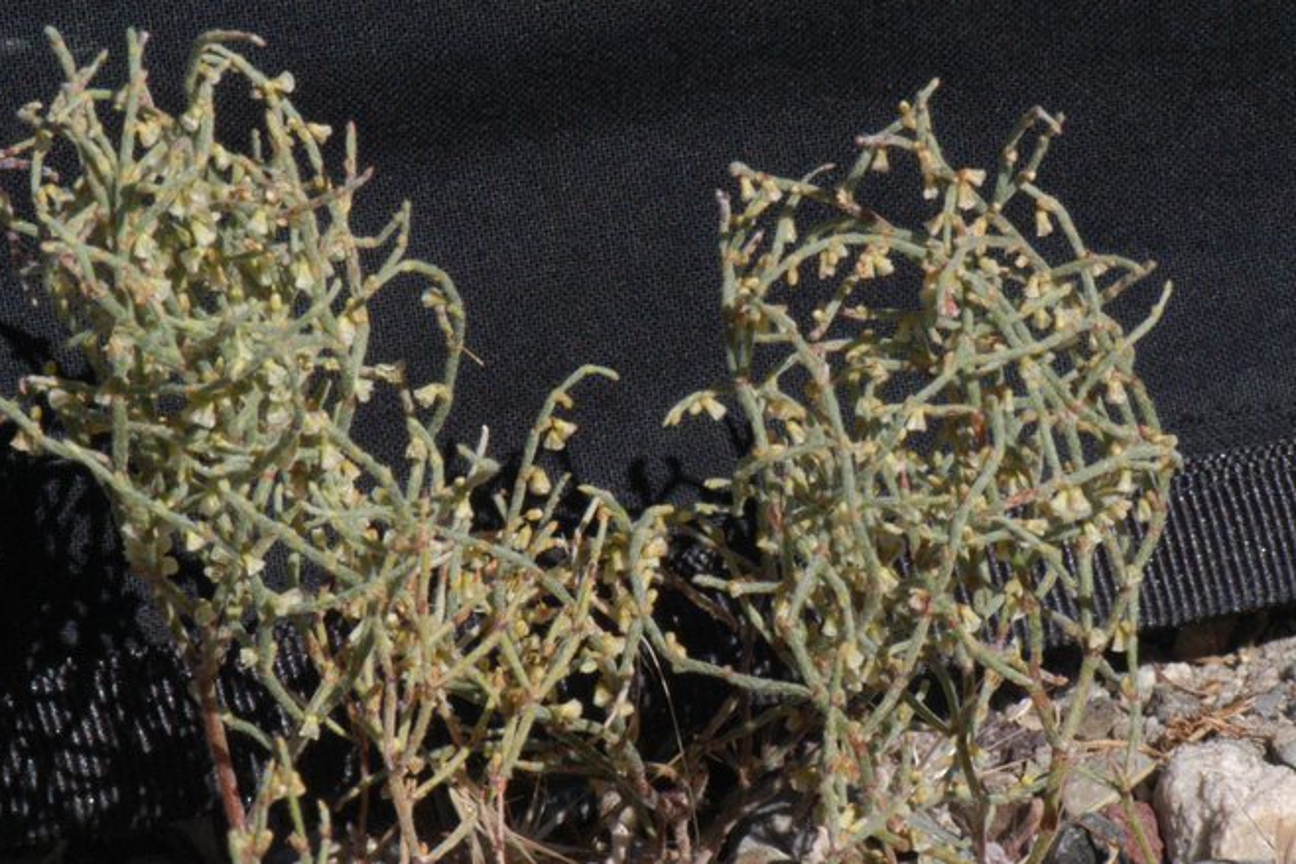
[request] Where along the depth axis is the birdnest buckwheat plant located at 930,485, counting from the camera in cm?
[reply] 59.7
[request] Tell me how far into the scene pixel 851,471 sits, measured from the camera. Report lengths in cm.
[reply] 56.2
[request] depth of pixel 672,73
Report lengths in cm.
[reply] 75.9
